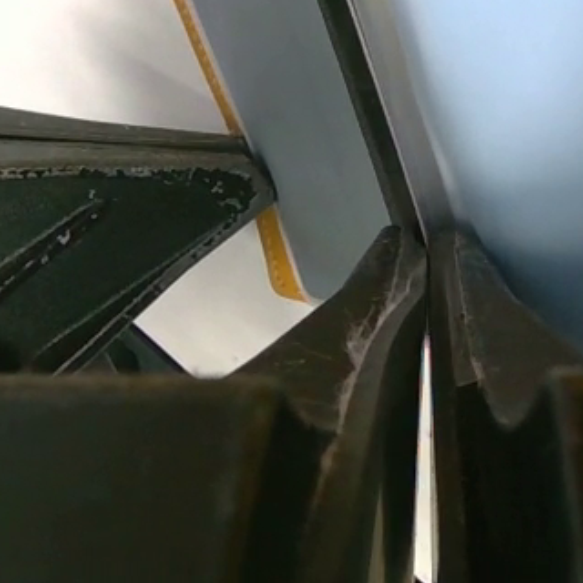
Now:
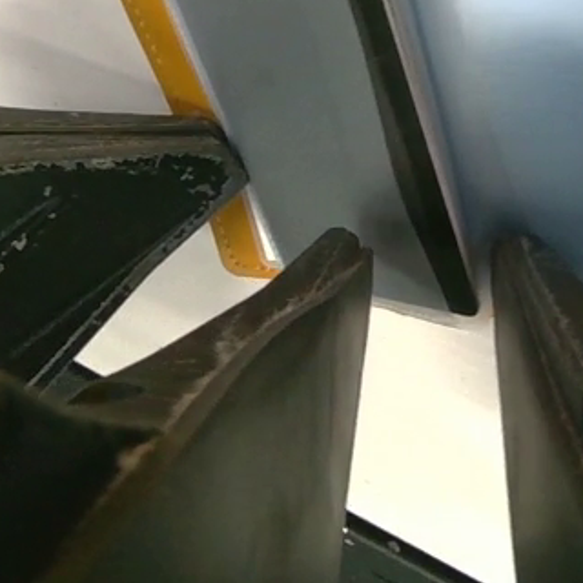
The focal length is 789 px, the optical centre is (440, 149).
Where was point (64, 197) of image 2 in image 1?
[106, 200]
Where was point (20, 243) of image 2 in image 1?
[65, 238]
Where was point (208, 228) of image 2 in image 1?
[267, 244]
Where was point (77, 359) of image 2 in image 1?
[174, 353]
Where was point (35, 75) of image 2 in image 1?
[148, 94]
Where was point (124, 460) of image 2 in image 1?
on the gripper
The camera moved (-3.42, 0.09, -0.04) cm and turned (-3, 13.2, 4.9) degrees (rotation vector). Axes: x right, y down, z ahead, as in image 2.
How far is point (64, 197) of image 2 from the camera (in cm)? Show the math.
Match in image 1: (106, 200)
Lens distortion: small
With the camera's turn undone = (106, 200) rotated by (3, -13.2, -4.9) degrees = (-130, 203)
Parallax in x = -130 - 64 = -194 px
Pixels from centre = -130 - 440 = -570 px
Depth = (focal length × move right - pixels from centre × move ahead) / parallax = (789 × (-3.42) - (-570) × (-0.04)) / (-194) = (-2698.38 - 22.8) / (-194) = -2721.18 / (-194) = 14.0 cm
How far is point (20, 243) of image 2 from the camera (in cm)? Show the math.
Match in image 1: (65, 238)
Lens distortion: small
With the camera's turn undone = (65, 238) rotated by (3, -13.2, -4.9) degrees = (-177, 252)
Parallax in x = -177 - 20 = -197 px
Pixels from centre = -177 - 440 = -617 px
Depth = (focal length × move right - pixels from centre × move ahead) / parallax = (789 × (-3.42) - (-617) × (-0.04)) / (-197) = (-2698.38 - 24.68) / (-197) = -2723.06 / (-197) = 13.8 cm
